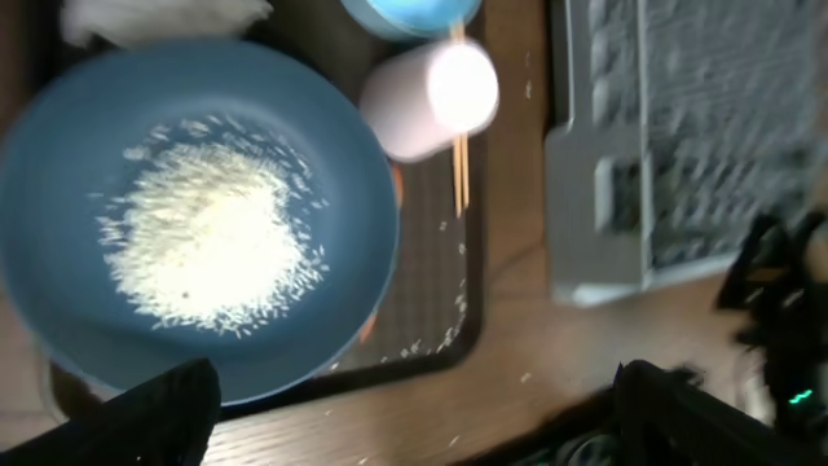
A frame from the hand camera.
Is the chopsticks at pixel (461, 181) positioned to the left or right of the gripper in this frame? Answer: right
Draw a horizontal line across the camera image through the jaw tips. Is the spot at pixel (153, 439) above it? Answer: no
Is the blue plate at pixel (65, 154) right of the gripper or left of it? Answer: left
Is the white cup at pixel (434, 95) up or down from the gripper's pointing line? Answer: up
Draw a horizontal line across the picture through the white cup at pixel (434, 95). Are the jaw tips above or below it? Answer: below
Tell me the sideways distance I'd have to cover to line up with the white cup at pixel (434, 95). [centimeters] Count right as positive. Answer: +1
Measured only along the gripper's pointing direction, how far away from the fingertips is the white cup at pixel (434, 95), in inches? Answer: 8
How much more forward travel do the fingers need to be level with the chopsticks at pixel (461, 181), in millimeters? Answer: 273
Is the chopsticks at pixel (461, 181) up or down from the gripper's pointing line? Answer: down
